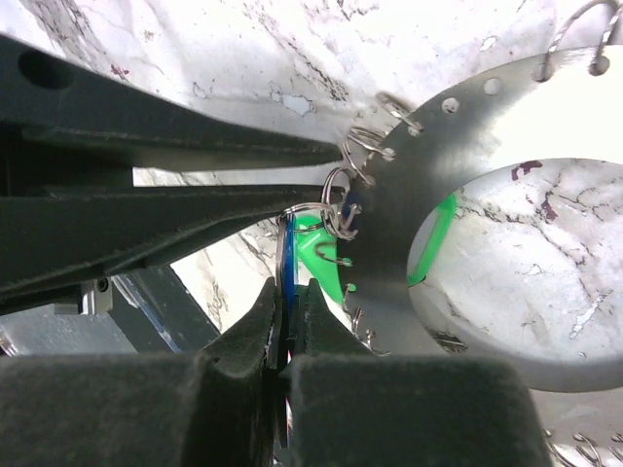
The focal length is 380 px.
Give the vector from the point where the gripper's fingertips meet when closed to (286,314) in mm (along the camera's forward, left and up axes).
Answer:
(-32, 3, -5)

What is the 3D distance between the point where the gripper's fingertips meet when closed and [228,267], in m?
0.09

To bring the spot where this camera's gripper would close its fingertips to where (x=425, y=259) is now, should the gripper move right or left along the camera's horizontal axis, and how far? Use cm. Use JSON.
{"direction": "right", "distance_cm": 5.0}

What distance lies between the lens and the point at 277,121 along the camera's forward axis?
0.16m

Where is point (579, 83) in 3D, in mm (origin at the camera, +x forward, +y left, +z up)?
(102, -71, 41)

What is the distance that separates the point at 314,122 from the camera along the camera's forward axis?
0.501ft

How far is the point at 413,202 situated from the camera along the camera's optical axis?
137 millimetres

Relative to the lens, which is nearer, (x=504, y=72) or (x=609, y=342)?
(x=504, y=72)

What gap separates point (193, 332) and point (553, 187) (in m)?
0.24

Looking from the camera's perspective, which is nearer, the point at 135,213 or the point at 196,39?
the point at 135,213

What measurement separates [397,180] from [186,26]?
0.12 meters

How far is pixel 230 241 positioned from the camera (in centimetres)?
21.1

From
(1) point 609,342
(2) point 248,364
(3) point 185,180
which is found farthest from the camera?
(3) point 185,180

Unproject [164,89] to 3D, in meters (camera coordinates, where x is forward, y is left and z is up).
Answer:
(0.189, 0.075, 0.073)

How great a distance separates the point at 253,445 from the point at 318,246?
0.10 meters

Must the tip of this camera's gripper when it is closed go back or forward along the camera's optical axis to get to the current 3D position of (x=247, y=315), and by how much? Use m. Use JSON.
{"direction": "back", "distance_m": 0.046}

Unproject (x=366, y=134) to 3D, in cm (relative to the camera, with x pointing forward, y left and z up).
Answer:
(14.3, -1.9, 3.8)

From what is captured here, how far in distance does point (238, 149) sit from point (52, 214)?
46mm

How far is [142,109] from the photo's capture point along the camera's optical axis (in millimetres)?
90

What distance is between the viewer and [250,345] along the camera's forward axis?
0.268ft

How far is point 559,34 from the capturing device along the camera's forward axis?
0.10 metres

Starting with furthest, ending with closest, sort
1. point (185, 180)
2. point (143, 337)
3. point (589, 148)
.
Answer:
point (143, 337)
point (185, 180)
point (589, 148)

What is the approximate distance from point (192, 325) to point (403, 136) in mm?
211

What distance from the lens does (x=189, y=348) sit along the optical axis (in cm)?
29.3

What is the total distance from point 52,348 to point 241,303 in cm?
40.4

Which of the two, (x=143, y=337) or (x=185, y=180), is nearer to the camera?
(x=185, y=180)

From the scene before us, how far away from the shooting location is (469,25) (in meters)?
0.11
